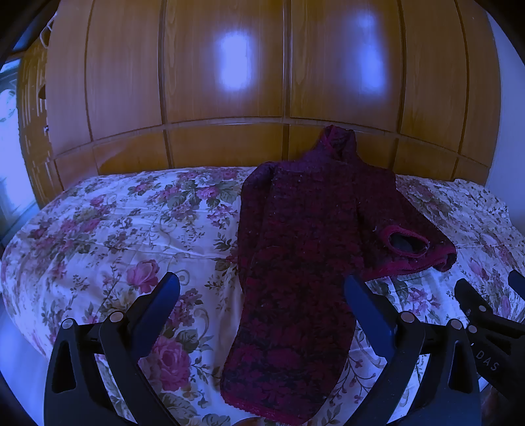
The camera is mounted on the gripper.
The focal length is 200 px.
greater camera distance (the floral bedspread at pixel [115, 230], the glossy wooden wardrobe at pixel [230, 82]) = glossy wooden wardrobe
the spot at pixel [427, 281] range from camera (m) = 0.217
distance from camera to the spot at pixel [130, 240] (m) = 0.311
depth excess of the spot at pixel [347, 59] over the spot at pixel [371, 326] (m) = 0.342
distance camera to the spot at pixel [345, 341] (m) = 0.145
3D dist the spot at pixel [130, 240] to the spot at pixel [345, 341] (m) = 0.362
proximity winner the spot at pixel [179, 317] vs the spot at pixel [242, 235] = spot at pixel [179, 317]
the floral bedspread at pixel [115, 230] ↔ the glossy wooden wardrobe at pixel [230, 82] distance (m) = 0.493
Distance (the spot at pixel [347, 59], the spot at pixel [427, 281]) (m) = 0.600
